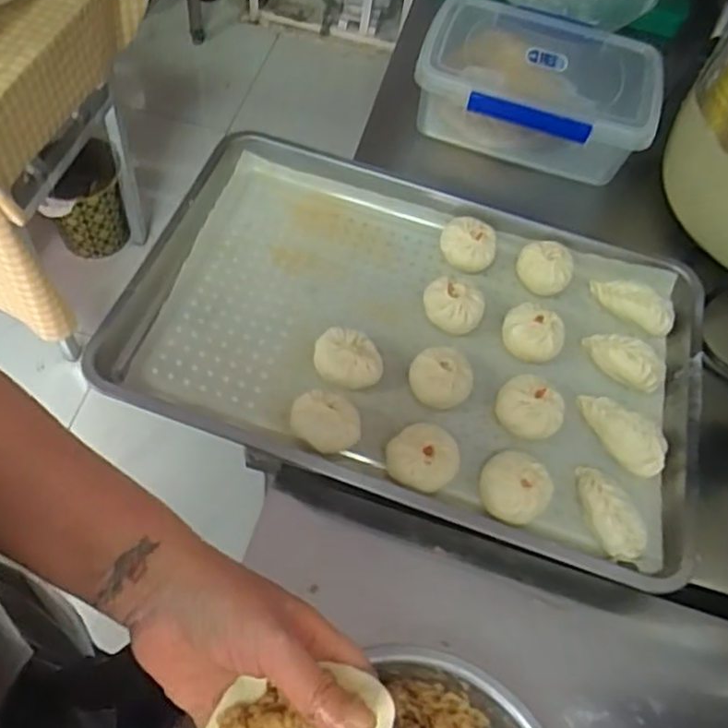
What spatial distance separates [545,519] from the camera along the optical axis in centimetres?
64.6

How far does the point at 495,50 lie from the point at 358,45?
58.87 inches

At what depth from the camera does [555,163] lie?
0.889 m

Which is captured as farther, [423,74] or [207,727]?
[423,74]

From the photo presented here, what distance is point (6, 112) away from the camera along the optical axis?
39.28 inches

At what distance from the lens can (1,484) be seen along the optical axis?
33.3 cm

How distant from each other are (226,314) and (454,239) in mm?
276

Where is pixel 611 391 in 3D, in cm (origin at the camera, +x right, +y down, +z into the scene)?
(26.5, 2.9, 73.6)

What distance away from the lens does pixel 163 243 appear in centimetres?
70.5

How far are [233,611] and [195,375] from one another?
1.260ft

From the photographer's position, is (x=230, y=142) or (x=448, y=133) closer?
(x=230, y=142)

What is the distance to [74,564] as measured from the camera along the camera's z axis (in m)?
0.339

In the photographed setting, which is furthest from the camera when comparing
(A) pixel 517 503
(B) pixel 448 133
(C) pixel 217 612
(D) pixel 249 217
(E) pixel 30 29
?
(E) pixel 30 29

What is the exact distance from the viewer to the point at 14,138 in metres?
1.037

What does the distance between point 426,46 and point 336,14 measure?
5.109ft

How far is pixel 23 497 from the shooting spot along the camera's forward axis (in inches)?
13.17

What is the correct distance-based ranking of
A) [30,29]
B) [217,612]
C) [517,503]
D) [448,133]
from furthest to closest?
1. [30,29]
2. [448,133]
3. [517,503]
4. [217,612]

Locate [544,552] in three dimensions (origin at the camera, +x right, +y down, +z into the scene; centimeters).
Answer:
(15.6, 16.3, 59.8)

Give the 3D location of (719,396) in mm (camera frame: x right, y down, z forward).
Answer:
(410, 36, 799)

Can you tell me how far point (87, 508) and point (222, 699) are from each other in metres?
0.123

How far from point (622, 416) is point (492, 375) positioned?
13.5 cm

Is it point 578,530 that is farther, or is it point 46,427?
point 578,530

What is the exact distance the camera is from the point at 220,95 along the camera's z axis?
2182mm
